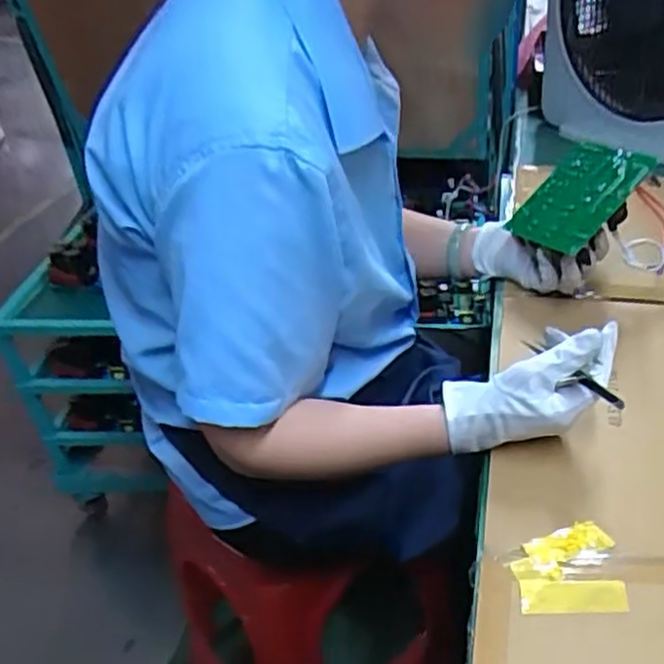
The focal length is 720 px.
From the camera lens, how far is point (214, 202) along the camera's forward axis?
0.557 meters

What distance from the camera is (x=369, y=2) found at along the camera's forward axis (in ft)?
2.332

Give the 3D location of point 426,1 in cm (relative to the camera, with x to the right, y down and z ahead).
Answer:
(9.1, -27.1, 69.0)

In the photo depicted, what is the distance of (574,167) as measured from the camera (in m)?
0.835

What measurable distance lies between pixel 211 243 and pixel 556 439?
0.310 meters

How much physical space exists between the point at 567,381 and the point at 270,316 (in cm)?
23.7

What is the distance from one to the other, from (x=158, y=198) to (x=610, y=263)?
48.3cm

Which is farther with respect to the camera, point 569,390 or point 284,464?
point 284,464

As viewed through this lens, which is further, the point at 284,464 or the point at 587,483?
the point at 284,464

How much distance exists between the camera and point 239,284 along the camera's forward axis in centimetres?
56.5

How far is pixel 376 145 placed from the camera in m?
0.667

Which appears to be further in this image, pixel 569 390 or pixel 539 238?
pixel 539 238

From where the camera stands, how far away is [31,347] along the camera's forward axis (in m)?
1.413

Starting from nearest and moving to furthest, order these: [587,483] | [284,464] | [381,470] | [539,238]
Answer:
[587,483] < [284,464] < [381,470] < [539,238]

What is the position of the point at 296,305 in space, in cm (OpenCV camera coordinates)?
(-2.2, -1.4, 58.4)

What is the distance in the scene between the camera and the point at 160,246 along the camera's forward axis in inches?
24.37

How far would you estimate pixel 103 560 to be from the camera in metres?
1.594

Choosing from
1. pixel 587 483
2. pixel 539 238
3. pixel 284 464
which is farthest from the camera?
pixel 539 238

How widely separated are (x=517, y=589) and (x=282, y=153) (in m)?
0.339

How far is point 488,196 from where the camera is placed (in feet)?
5.606

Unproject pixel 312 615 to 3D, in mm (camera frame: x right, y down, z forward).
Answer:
(-27, 362, 881)

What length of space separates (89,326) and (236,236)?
90.1 centimetres

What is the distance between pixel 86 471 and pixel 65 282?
0.369 meters
